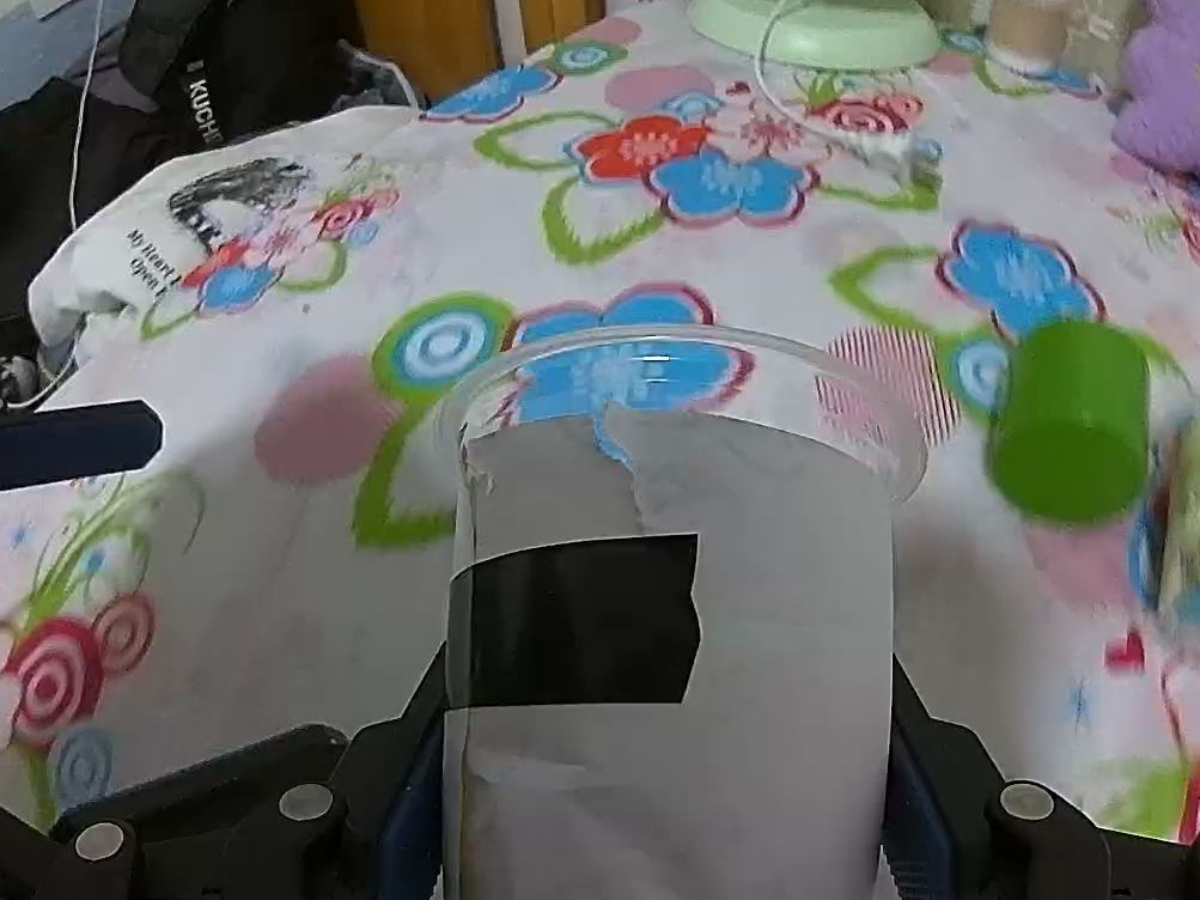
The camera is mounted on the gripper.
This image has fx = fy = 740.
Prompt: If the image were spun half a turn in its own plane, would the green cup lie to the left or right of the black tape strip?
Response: left

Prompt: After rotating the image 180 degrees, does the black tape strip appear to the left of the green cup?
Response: no

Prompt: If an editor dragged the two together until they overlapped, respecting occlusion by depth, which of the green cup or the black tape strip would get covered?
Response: the green cup

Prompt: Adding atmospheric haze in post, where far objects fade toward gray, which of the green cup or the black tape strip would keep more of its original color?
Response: the black tape strip

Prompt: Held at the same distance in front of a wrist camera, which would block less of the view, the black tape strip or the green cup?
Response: the black tape strip

